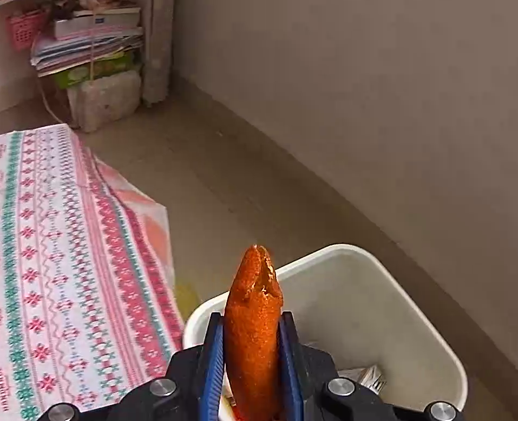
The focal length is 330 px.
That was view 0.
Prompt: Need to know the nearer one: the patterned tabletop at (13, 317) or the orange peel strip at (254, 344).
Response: the orange peel strip

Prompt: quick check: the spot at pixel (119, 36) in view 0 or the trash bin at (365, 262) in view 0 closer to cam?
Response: the trash bin at (365, 262) in view 0

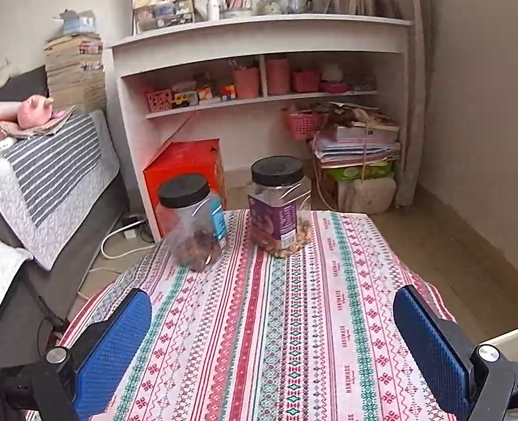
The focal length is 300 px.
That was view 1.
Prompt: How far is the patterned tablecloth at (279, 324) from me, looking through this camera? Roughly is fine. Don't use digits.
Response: four hundred nineteen millimetres

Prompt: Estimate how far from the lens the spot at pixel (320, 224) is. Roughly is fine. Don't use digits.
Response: six hundred twenty-three millimetres

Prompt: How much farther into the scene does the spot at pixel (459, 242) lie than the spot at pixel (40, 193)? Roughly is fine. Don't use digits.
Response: two hundred five millimetres

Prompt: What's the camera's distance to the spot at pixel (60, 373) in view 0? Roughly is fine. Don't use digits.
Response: two hundred twelve millimetres

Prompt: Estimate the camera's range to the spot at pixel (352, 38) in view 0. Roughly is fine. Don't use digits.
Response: five hundred twenty-eight millimetres

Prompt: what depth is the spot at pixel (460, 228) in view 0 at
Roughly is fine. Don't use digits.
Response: four hundred ninety-one millimetres

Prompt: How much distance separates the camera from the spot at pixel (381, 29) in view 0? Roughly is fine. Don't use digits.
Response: four hundred seventy-seven millimetres

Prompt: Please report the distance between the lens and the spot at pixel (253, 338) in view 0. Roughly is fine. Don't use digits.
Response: one hundred one millimetres

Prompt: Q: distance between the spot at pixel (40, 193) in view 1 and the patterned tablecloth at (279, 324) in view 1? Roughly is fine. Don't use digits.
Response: seven hundred sixteen millimetres

